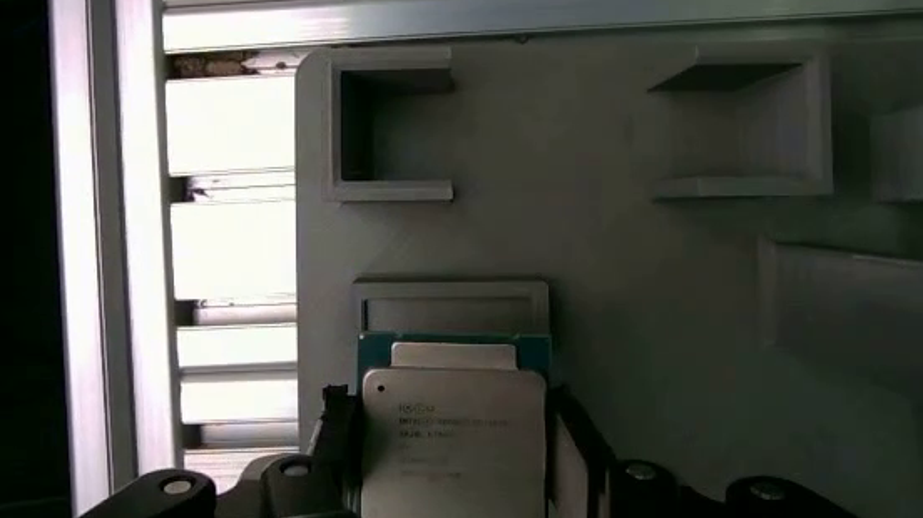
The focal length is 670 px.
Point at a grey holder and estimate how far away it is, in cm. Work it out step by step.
Location: (746, 116)
Edges: (667, 124), (830, 120)
Size in pixels = sqrt((830 - 667)^2 + (124 - 120)^2) = 163 px
True size: about 4.7 cm
Distance from the camera = focal length * true size / size in pixels = 670 * 4.7 / 163 = 19.3 cm
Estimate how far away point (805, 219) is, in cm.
20.0
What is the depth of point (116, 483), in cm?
21.2
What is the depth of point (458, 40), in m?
0.21
